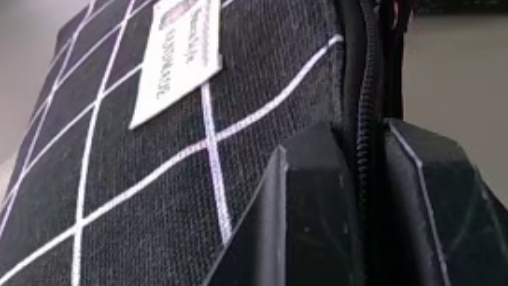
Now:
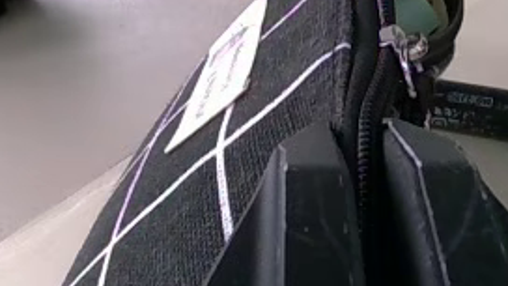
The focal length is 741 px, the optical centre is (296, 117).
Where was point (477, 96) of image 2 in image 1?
out of view
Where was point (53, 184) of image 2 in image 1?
out of view
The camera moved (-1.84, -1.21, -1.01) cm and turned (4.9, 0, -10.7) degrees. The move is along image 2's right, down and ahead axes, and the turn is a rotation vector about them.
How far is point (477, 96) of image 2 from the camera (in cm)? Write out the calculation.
Match in image 1: out of view, so can't triangulate
Depth by eye ≈ 27.9 cm
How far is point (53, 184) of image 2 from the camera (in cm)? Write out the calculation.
Match in image 1: out of view, so can't triangulate
Depth by eye ≈ 26.1 cm
